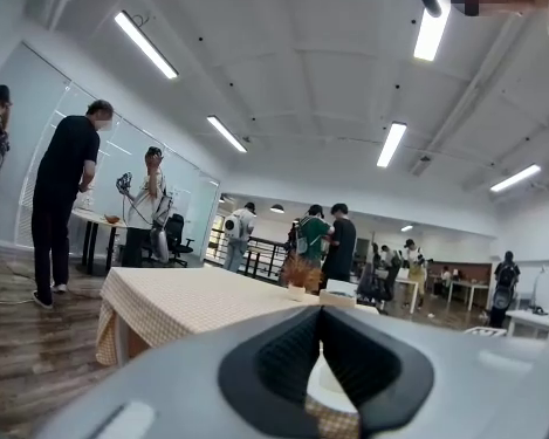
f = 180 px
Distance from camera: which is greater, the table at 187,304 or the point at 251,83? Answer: The point at 251,83.
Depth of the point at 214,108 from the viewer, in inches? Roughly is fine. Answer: 144 in.
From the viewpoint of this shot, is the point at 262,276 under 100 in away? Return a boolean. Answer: False
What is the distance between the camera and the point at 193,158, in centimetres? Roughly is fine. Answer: 419 cm.
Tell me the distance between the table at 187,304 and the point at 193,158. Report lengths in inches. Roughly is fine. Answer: 170 in.
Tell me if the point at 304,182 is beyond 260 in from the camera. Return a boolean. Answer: False
